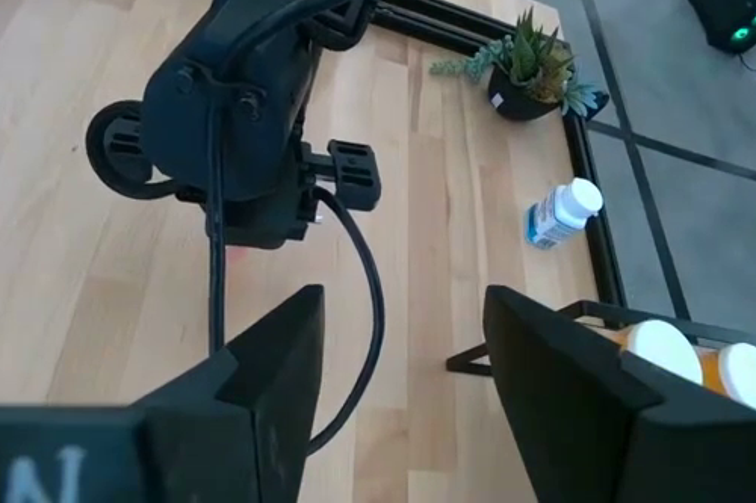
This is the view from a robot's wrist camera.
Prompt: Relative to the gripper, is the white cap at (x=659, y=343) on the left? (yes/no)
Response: No.

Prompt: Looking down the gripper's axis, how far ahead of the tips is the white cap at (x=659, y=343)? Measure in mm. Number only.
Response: 138

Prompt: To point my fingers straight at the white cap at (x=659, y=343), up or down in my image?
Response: down

